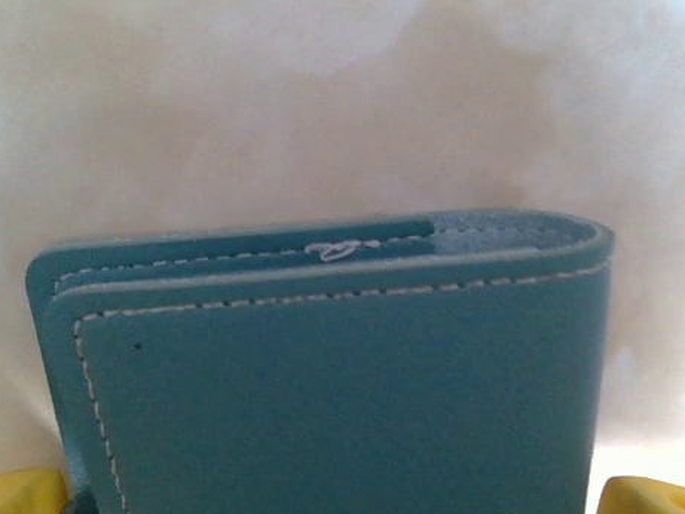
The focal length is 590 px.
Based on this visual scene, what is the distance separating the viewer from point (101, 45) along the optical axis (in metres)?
0.075

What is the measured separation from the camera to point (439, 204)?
8.7 cm

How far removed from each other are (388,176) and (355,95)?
0.040 feet

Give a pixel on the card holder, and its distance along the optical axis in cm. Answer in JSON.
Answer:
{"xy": [339, 434], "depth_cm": 7.3}

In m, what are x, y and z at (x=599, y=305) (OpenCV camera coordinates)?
(0.032, 0.006, 0.072)

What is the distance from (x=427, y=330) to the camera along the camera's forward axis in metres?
0.070

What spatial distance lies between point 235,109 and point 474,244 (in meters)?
0.037

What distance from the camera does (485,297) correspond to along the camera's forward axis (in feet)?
0.226

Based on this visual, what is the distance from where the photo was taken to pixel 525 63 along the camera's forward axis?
0.083 m

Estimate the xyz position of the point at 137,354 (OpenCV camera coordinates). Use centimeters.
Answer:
(-2.4, 1.1, 6.8)

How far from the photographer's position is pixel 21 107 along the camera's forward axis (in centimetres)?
7.6

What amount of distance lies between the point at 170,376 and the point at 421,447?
1.27 inches

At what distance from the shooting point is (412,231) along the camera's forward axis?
8.2cm

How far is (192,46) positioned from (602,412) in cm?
8.9

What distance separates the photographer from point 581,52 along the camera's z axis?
8.3cm
